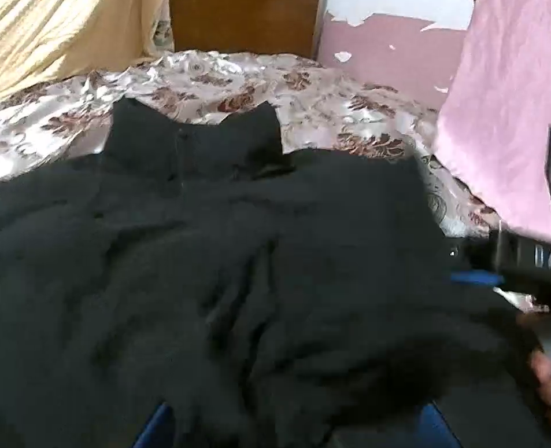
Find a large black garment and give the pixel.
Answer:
[188, 282]

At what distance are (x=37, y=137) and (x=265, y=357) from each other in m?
0.55

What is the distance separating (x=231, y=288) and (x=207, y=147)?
24.5 centimetres

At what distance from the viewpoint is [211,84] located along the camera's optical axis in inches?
39.89

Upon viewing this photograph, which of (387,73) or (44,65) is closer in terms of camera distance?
(44,65)

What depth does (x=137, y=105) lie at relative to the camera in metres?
0.39

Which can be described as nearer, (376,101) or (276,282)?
(276,282)

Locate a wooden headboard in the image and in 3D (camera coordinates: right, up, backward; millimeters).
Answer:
(246, 4), at (-145, 1014, -1396)

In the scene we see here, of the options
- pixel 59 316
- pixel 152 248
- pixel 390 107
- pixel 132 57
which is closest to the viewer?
pixel 59 316

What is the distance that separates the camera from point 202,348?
0.18 metres

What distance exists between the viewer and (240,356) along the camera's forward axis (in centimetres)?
18.5

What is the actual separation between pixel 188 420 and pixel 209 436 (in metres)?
0.01

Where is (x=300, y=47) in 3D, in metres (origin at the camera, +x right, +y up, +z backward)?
(0.109, 0.891, -1.618)

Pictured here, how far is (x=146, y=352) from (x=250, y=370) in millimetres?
59

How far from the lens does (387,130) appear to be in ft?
2.48

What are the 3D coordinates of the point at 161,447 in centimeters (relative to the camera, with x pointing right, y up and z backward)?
(-3.5, -6.2, -8.5)

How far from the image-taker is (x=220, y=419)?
0.16m

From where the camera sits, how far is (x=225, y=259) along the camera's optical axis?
21.9cm

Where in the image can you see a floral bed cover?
(14, 125)

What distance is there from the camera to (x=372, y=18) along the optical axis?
4.382 ft
